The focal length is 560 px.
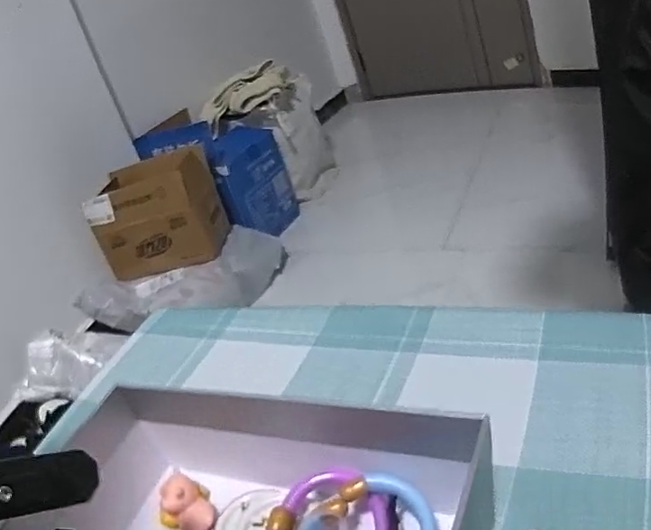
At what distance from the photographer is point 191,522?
23.1 centimetres

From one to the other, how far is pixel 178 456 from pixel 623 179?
16.27 inches

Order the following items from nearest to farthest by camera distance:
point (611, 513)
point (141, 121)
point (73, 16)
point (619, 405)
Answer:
point (611, 513) → point (619, 405) → point (73, 16) → point (141, 121)

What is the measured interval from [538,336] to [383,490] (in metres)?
0.144

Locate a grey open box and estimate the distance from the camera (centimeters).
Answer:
(471, 478), 15.5 centimeters

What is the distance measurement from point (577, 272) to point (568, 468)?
918 millimetres

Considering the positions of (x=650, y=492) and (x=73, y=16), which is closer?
(x=650, y=492)

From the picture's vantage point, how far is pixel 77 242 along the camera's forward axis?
120.4cm

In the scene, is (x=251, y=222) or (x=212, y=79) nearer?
(x=251, y=222)

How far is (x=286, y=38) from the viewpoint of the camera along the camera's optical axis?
2129 millimetres

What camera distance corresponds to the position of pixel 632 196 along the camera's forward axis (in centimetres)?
42.1

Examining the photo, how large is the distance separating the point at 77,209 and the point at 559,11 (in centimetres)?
196.2

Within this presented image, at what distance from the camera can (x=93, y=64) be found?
125.8 cm

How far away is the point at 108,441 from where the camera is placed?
0.802 feet

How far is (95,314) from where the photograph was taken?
1.184 meters

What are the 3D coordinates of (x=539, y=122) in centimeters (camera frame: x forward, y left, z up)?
(183.9, -75.2, 53.2)

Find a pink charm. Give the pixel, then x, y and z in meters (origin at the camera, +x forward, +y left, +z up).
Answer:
(184, 501), at (0.234, 0.066, -0.108)

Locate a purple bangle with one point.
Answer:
[331,488]

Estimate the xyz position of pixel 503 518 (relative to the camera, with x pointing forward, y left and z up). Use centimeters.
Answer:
(20.3, -7.5, -10.1)

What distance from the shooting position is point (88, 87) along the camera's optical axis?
1.242 m
